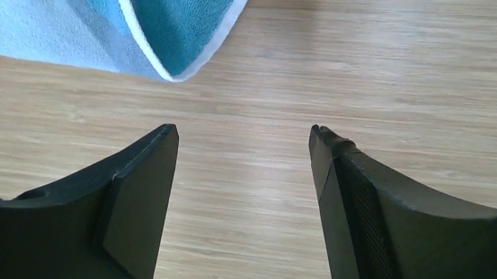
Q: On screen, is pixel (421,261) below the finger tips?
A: Yes.
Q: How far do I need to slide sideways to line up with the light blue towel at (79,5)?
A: Something like 8.1 cm to the left.
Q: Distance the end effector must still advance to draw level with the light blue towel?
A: Still 6.0 cm.
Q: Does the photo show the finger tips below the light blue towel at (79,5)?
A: Yes.
